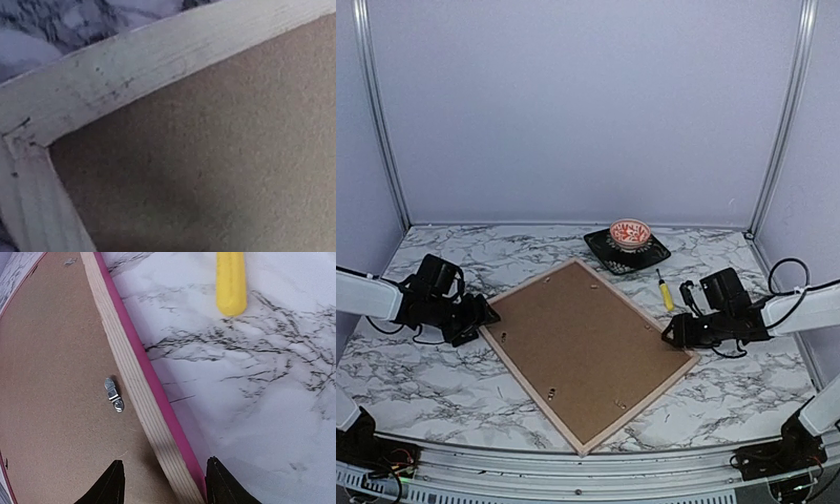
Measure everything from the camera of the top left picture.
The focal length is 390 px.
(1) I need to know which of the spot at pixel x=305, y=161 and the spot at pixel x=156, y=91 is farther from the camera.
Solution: The spot at pixel x=305, y=161.
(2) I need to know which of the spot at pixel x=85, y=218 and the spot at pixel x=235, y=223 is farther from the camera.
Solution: The spot at pixel x=235, y=223.
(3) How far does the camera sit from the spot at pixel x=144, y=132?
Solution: Approx. 9.7 centimeters.
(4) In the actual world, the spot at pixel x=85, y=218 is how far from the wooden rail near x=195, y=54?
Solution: Approx. 5.1 centimeters.
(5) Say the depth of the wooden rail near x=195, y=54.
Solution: Approx. 10.3 centimeters.
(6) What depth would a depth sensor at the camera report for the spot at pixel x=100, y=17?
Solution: Approx. 9.7 centimeters.
